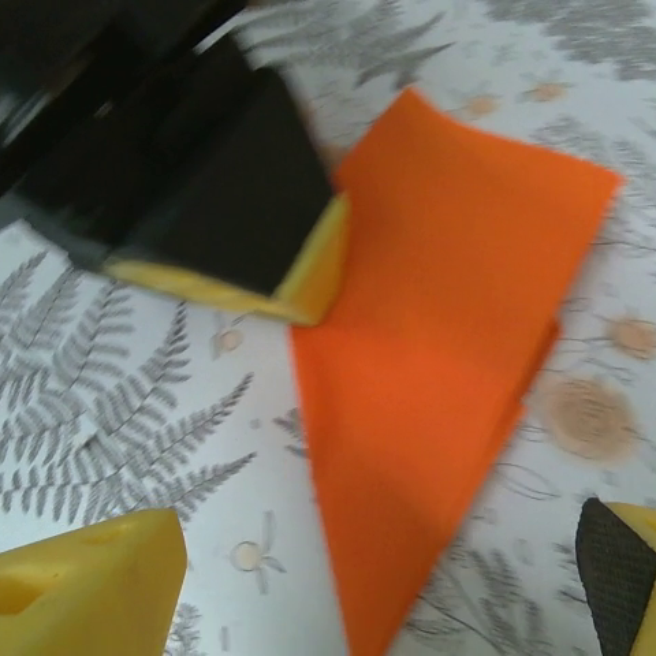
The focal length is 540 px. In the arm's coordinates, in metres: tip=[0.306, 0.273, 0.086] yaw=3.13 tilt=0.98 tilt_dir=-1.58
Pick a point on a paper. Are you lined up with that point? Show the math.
Paper: at (473, 224)
Where the gripper would land if it went straight down: (385, 576)
Offset right in the picture ~ 0.037 m
Offset up in the picture ~ 0.117 m
Picture right, in the arm's axes = (cos(yaw), sin(yaw)) = (cos(3.13), sin(3.13)) = (-1.000, 0.012)
Picture up, in the arm's axes = (-sin(yaw), cos(yaw)) = (-0.012, -1.000)
Move = offset right * picture right + offset up * picture up = 0.037 * (-1.000, 0.012) + 0.117 * (-0.012, -1.000) = (-0.038, -0.117) m
Target = tip + move = (0.306, 0.273) + (-0.038, -0.117) = (0.268, 0.156) m
Distance to move = sqrt((-0.038)**2 + (-0.117)**2) = 0.123 m
Lined up (within 0.02 m)? 0.123 >= 0.02, so no
